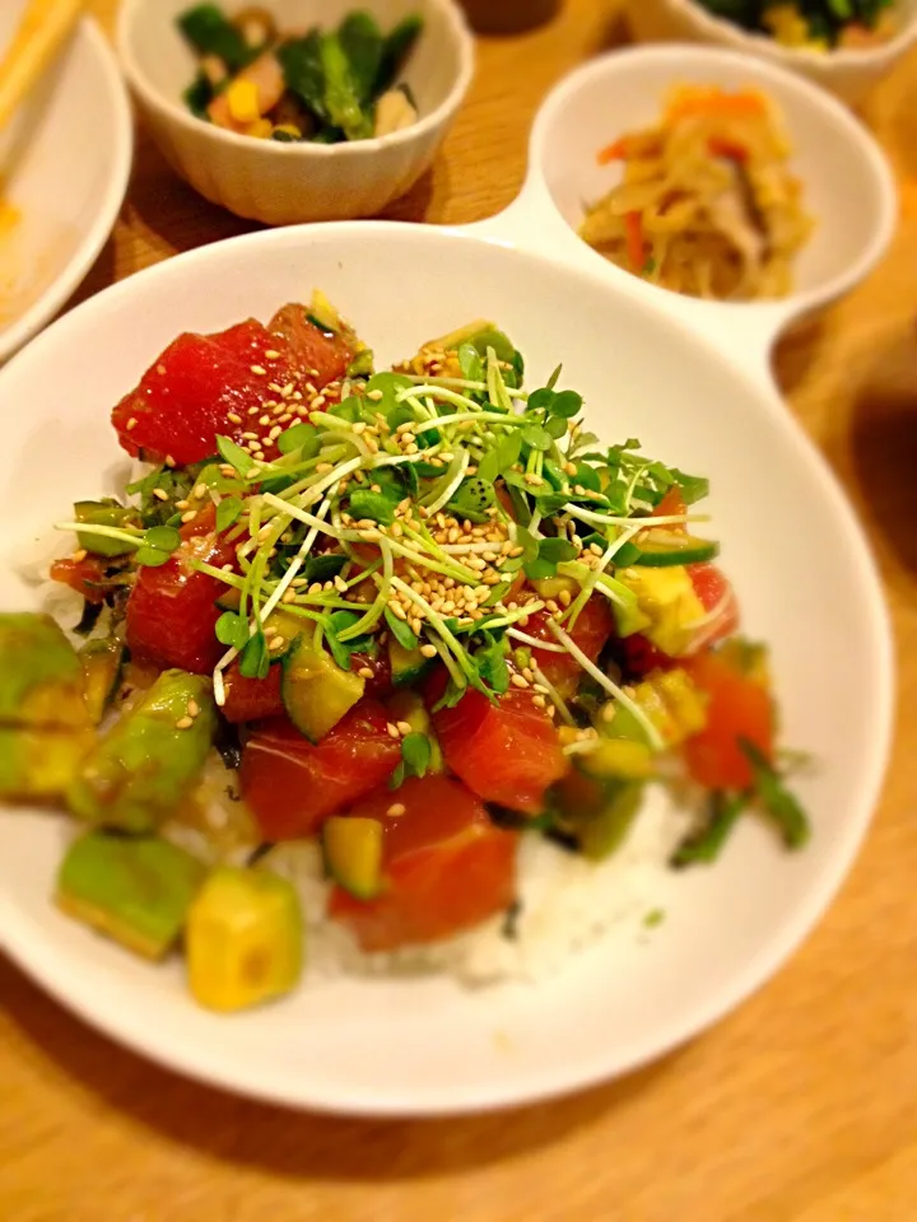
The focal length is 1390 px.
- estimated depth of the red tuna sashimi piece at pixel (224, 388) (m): 0.27
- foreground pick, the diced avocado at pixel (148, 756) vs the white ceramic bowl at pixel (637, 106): diced avocado
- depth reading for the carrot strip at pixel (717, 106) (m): 0.36
